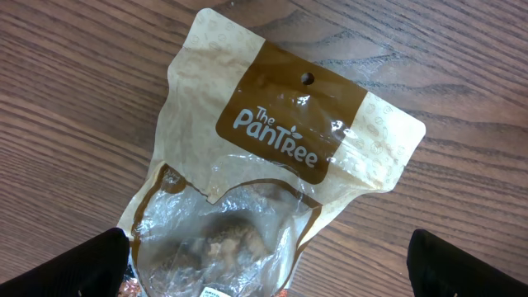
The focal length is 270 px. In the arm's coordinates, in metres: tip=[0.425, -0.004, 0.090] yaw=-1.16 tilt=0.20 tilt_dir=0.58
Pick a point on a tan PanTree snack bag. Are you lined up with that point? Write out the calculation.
Tan PanTree snack bag: at (281, 143)
Where the gripper would land: (267, 177)
Gap right in the picture ≈ 0.008 m
Gap up in the picture ≈ 0.021 m
Picture right, in the arm's axes = (cos(yaw), sin(yaw)) = (cos(-1.16), sin(-1.16)) = (0.399, -0.917)
Picture up, in the arm's axes = (-sin(yaw), cos(yaw)) = (0.917, 0.399)
Move = gap right * picture right + gap up * picture up = 0.008 * (0.399, -0.917) + 0.021 * (0.917, 0.399) = (0.022, 0.001) m
Target = tip + move = (0.425, -0.004) + (0.022, 0.001) = (0.447, -0.003) m
Length of the move = sqrt(0.022^2 + 0.001^2) = 0.022 m
Lined up (within 0.02 m)? 0.022 >= 0.02, so no
